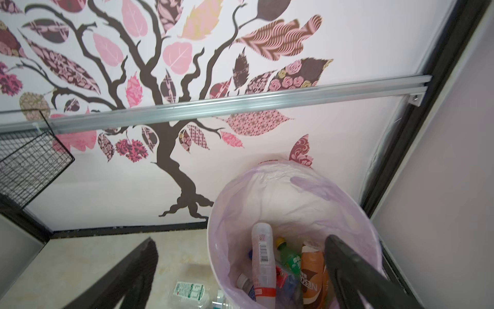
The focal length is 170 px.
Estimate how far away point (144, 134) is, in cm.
46.6
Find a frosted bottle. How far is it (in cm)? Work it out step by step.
Position in the image: (263, 254)
Edge pixels: (252, 266), (275, 265)
Apparent span = sqrt((275 - 252)^2 + (266 - 265)^2) = 23 px
Physical span: about 5.4 cm
Depth = focal length * physical span / apparent span = 170 * 5.4 / 23 = 39.9 cm
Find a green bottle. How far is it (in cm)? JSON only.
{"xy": [290, 259], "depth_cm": 45.5}
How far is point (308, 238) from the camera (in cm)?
44.3
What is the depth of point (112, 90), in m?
0.39
